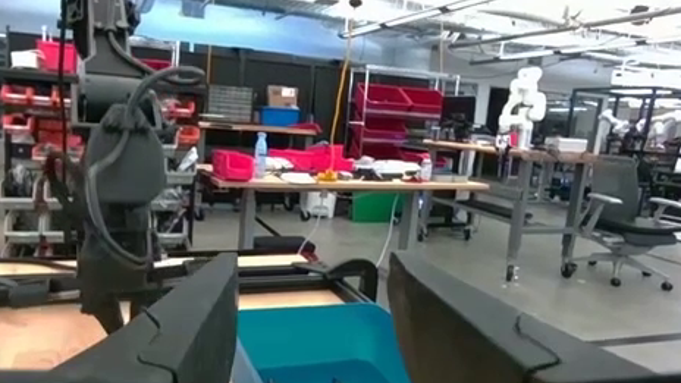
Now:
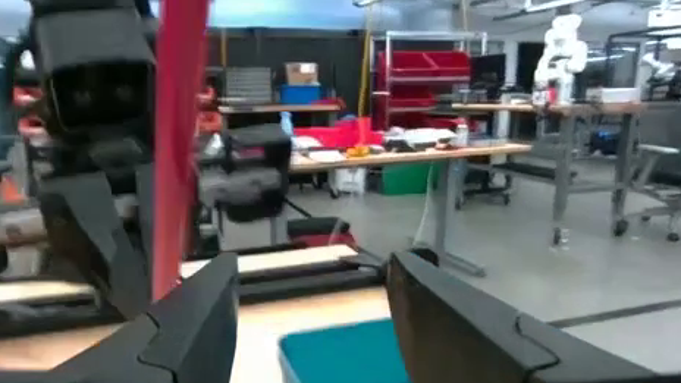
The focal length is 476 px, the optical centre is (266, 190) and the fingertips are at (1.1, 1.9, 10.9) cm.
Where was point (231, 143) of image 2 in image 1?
[207, 156]
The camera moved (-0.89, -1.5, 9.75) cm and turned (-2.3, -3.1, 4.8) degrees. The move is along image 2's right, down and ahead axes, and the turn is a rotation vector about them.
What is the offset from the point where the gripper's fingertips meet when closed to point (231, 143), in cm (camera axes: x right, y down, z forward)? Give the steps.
Same point in image 1: (207, 156)
Lens distortion: small
Corrected for the turn = (207, 156) rotated by (2.3, 3.1, -4.8) degrees = (229, 141)
Disparity in x = 229 - 231 = -2 px, too small to triangulate
Depth ≈ 26.0 cm
Right of the camera = (x - centre x) * depth / focal length = (231 - 266) * 26.0 / 476 = -1.9 cm
Down from the camera = (y - centre y) * depth / focal length = (143 - 190) * 26.0 / 476 = -2.6 cm
Offset = (right, down, depth) - fingertips = (-1.9, -2.6, 26.0) - (1.1, 1.9, 10.9) = (-3.0, -4.5, 15.1) cm
If I closed now, would that point be between the fingertips? no
